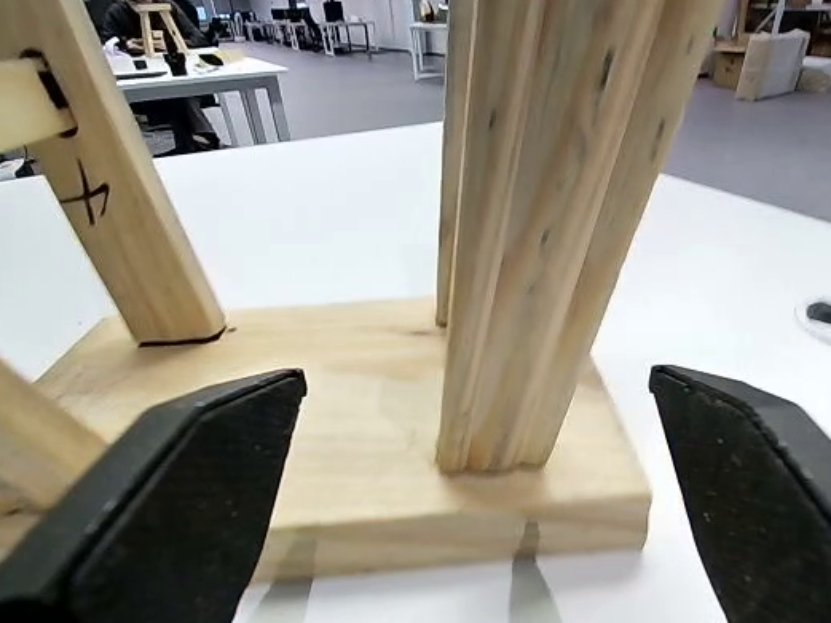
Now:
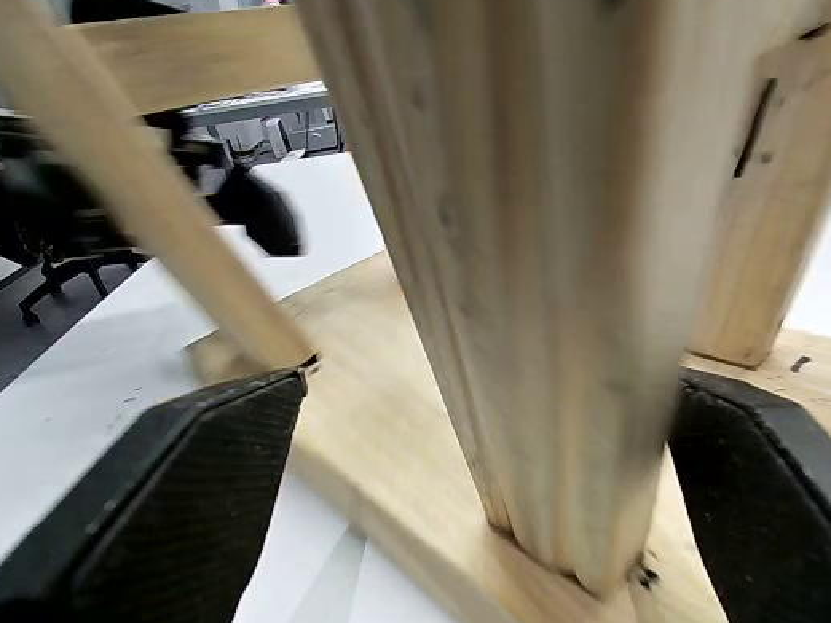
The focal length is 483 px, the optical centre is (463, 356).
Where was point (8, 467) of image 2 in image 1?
out of view
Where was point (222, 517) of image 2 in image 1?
on the gripper
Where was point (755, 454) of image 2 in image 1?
on the gripper
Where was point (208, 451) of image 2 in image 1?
on the gripper
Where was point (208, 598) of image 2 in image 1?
on the gripper
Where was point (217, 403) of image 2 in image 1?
on the gripper
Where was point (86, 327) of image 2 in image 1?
out of view
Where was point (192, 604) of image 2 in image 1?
on the gripper
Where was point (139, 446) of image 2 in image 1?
on the gripper
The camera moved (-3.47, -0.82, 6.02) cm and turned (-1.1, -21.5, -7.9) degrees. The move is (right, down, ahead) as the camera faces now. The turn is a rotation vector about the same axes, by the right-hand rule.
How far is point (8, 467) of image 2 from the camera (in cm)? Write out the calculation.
Same point in image 1: out of view, so can't triangulate
Depth ≈ 21.5 cm
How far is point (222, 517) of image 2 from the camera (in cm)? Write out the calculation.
Same point in image 1: it moves with the camera, so can't triangulate
Depth ≈ 7.1 cm
